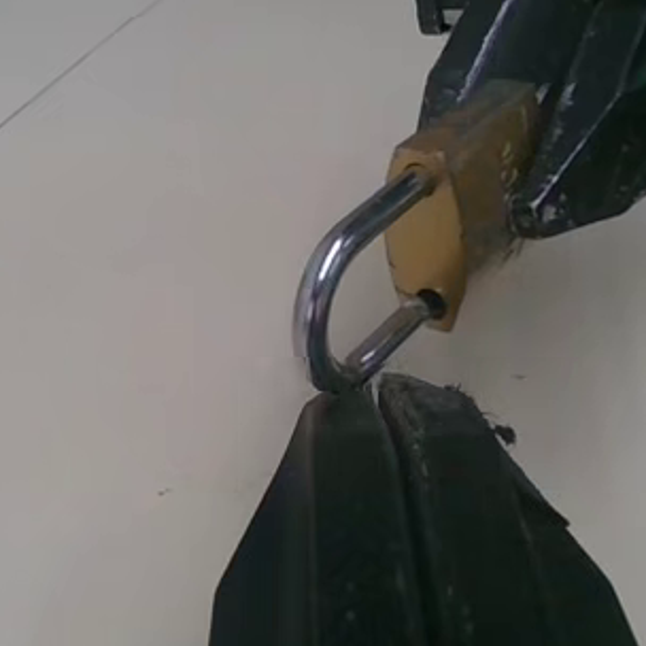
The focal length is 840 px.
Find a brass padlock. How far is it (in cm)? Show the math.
Location: (440, 207)
Endpoints: (310, 376), (537, 100)
Size in the image = sqrt((537 - 310)^2 + (376 - 100)^2) = 357 px
True size ≈ 4.2 cm
Distance from the camera = focal length * true size / size in the image = 840 * 4.2 / 357 = 9.9 cm
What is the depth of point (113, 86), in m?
0.417
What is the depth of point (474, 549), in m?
0.065
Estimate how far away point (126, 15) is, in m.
0.498
